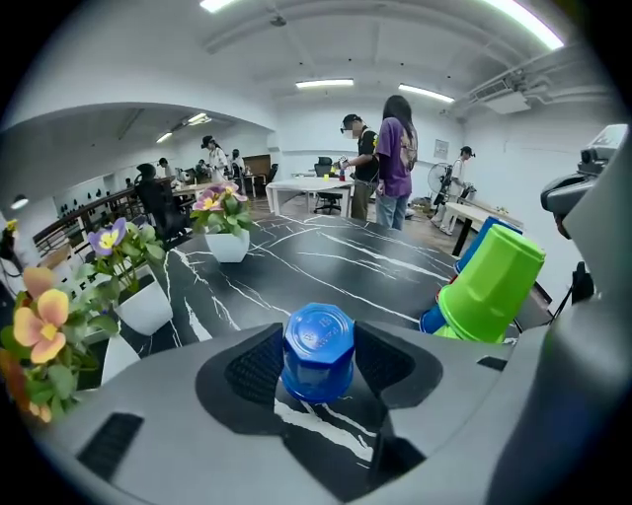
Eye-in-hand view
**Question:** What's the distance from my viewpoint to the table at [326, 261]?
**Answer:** 298 mm

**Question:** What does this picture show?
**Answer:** A fisheye view from a gripper shows a blue plastic object between its jaws over a black marble-patterned table with potted flowers and colourful cups, while people stand in a large white room behind.

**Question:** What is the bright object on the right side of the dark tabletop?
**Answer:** It is a green plastic cup, tilted on its side with other cups.

